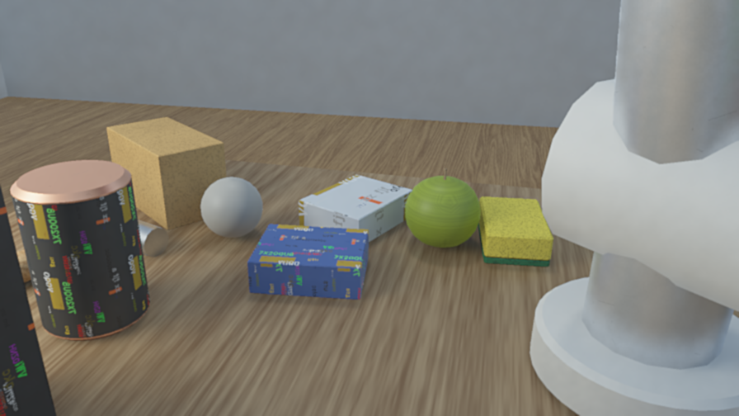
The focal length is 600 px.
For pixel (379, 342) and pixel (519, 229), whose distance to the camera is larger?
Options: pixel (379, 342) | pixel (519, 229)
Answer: pixel (519, 229)
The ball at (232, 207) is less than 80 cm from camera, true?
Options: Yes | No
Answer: Yes
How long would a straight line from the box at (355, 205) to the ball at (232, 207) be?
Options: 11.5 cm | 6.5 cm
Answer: 11.5 cm
